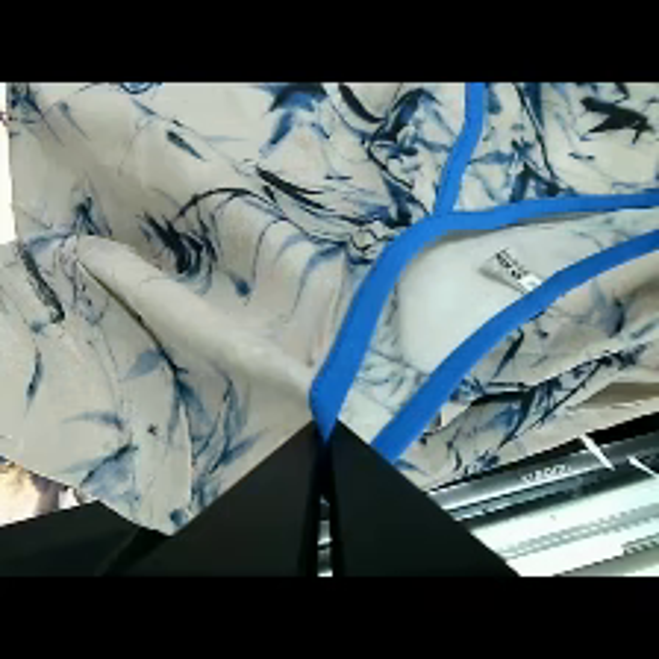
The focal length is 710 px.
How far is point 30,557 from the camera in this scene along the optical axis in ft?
1.077

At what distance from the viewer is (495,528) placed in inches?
13.95

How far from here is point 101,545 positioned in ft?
1.087

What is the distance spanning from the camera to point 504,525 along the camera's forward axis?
1.164ft

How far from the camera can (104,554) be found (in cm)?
33.1

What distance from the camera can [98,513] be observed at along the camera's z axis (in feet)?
1.085

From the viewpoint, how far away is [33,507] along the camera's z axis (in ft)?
1.077

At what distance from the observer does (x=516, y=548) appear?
35.7 centimetres
